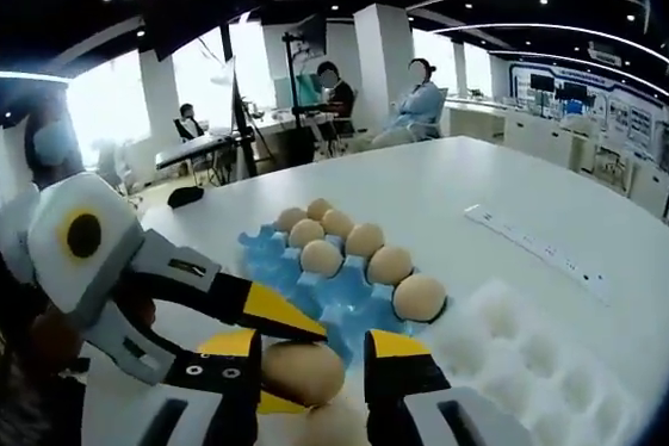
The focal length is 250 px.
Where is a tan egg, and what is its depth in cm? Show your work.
Position in the image: (367, 239)
Opposite edges: (347, 237), (382, 242)
Size in pixels = sqrt((382 - 347)^2 + (242 - 237)^2) = 35 px
True size: about 3.8 cm
Distance = focal length * true size / size in pixels = 250 * 3.8 / 35 = 27.1 cm
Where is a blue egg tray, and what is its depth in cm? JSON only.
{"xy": [351, 307], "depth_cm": 20.2}
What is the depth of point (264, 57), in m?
3.826
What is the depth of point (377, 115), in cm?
410.5
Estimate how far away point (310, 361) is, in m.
0.114
